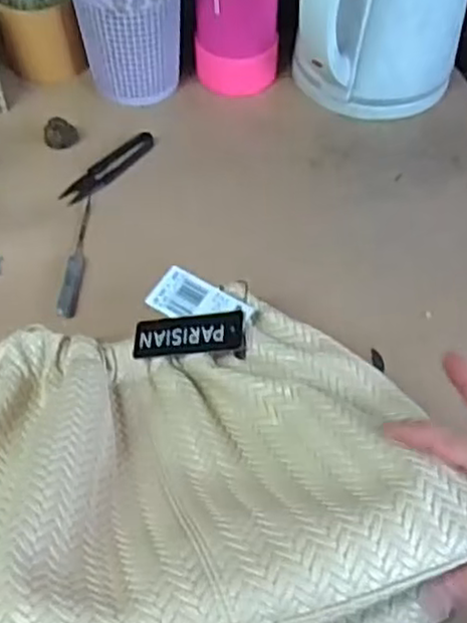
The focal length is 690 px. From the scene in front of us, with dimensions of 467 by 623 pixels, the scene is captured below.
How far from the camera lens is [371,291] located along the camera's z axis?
0.525 meters

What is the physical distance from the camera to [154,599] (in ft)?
0.929

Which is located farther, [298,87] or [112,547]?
[298,87]

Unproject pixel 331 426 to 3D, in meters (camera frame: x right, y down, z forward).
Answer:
(0.052, 0.061, 0.367)

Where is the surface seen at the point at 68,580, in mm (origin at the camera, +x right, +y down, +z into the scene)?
(-71, 116, 297)

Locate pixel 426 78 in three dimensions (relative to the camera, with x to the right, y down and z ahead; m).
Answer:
(0.173, -0.208, 0.625)

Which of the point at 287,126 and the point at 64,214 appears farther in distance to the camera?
the point at 287,126

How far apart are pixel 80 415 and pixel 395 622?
0.657 ft

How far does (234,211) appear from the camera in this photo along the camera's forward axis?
1.920 feet

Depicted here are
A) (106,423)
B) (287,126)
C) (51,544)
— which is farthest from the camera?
(287,126)

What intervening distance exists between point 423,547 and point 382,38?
43.6 centimetres

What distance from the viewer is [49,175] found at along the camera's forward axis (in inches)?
23.40

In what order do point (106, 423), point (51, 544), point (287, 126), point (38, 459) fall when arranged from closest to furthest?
point (51, 544) < point (38, 459) < point (106, 423) < point (287, 126)

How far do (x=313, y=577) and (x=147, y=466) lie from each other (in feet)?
0.429

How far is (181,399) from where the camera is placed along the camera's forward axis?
42.3 centimetres

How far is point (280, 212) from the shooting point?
22.91 inches

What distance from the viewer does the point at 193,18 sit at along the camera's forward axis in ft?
2.079

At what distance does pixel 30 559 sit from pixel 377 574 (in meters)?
0.151

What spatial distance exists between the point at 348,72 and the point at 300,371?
1.030 feet

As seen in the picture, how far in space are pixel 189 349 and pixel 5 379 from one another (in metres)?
0.111

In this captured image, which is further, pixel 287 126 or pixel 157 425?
pixel 287 126

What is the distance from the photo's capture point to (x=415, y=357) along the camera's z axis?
0.486m

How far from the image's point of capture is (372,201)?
1.907 ft
